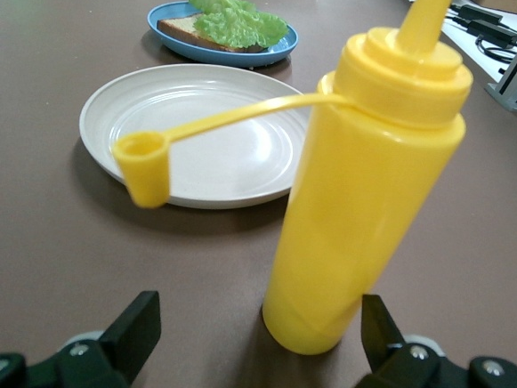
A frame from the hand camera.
Prompt: Report fingertip-to-lettuce leaf range. Report lengths in cm.
Response: 36.8 centimeters

Prompt: Do I correct left or right to get aligned with the yellow squeeze bottle at (376, 152)?
Response: right

Prompt: How far in front of the tool tip does the plate at (240, 165) sit along the gripper's pointing direction, ignoring sideways offset? Report lengths in cm.
Response: 11.4 centimeters

Prompt: Along the line the hand is pointing, how far ahead of the fingertips does the bread lie? Report lengths in cm.
Response: 28.8 centimeters

Prompt: Sideways adjustment for the bread? Report lengths in cm.
Response: 12.0 centimeters left

Prompt: What's the sideways correction so the jaws line up with the plate at (240, 165)? Report lengths in cm.
Response: 2.4 centimeters left

Prompt: Up or down, in the image from the gripper's camera, to point the fingers at the yellow squeeze bottle at (376, 152)?
Response: up

